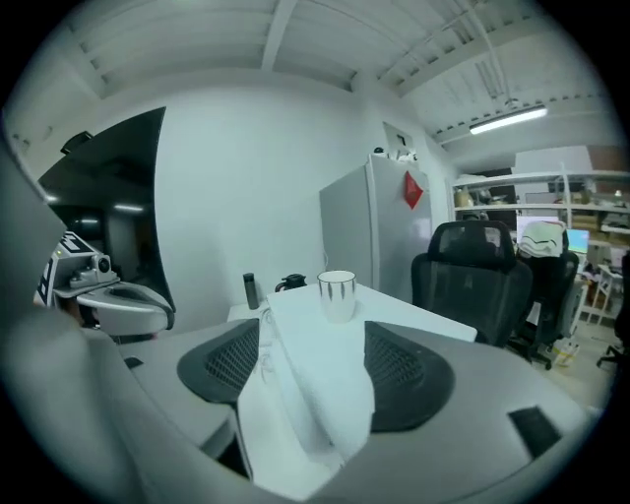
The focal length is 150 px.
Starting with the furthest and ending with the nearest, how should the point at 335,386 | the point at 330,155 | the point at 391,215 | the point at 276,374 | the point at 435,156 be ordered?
1. the point at 435,156
2. the point at 330,155
3. the point at 391,215
4. the point at 276,374
5. the point at 335,386

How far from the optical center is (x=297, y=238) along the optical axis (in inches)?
41.09

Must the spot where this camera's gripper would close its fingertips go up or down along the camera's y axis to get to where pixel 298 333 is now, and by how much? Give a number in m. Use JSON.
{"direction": "down", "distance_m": 0.103}

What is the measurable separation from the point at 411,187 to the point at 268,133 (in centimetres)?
101.2

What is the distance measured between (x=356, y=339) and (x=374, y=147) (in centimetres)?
146.8

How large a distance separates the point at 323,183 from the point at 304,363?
3.673 feet

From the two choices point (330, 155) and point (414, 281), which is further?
point (330, 155)

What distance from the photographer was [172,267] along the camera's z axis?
0.764 m

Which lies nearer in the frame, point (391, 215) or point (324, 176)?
point (391, 215)

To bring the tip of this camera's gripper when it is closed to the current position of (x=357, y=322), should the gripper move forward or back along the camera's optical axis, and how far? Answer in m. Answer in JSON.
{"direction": "forward", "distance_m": 0.166}

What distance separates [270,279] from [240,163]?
815 millimetres

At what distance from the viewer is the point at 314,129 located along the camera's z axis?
3.314ft

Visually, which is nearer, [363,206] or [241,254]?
[363,206]

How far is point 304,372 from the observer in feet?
0.555

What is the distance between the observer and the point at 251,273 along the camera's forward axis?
0.871 metres

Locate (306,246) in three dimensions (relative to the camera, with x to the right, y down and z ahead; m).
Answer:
(-0.022, -0.025, 1.071)

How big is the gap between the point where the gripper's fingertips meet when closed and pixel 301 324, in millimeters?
205

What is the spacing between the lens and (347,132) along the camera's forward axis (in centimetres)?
111.2

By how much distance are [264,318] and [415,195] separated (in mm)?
1031

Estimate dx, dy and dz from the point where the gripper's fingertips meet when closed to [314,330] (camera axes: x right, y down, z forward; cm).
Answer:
(1.6, 10.0, 15.6)

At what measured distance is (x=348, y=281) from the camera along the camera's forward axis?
0.261 meters

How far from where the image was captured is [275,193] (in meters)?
0.960

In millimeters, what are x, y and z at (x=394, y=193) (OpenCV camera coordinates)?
(390, -261, 604)

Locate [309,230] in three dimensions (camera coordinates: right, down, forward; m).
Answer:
(0.000, -0.140, 1.067)

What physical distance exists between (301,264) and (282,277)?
0.553 feet

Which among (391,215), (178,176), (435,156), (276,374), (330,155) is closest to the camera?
(276,374)

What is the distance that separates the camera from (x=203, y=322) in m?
0.849
